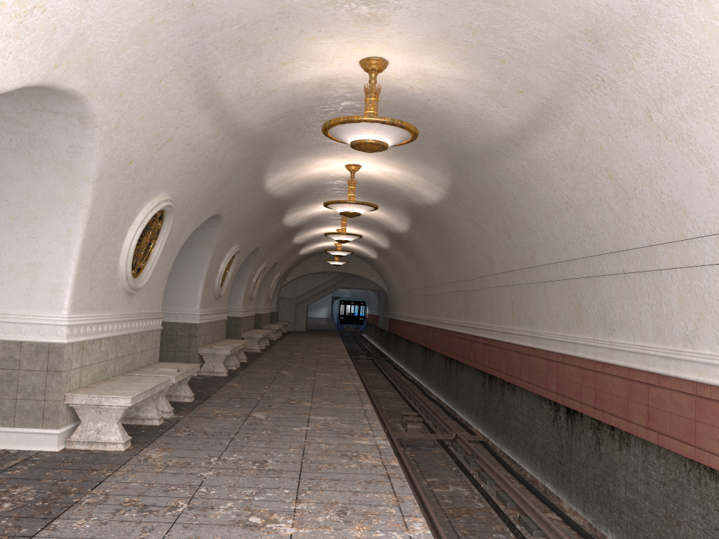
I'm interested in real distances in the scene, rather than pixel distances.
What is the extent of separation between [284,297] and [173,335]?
19498 millimetres

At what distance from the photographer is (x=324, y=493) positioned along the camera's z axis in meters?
4.80

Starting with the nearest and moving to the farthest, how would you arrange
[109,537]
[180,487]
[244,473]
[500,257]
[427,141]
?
[109,537] → [180,487] → [244,473] → [427,141] → [500,257]

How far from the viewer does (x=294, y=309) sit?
31.9 meters

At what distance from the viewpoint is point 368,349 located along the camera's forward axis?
34.6 metres

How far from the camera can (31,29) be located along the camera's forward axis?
356 cm

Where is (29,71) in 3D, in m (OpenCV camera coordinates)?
(-2.01, -1.21, 3.80)

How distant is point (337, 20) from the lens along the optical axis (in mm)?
5514

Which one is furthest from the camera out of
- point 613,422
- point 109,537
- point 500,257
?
point 500,257

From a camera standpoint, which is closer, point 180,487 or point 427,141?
point 180,487

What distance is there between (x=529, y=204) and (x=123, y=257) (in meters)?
5.12

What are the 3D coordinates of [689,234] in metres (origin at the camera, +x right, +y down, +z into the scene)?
(2.79, -0.29, 5.26)

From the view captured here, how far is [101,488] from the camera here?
4.64m

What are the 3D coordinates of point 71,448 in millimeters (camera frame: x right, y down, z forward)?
(-2650, 1647, 5738)

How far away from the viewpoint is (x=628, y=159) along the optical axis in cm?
562

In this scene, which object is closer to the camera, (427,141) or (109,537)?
(109,537)

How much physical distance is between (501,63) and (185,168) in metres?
3.79

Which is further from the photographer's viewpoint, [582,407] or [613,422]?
[582,407]

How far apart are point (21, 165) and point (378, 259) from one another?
2086cm

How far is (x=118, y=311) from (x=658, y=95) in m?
5.85

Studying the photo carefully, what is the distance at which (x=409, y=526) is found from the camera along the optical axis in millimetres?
4176

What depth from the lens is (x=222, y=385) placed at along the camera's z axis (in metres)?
10.5

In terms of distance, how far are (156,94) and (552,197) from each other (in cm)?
466
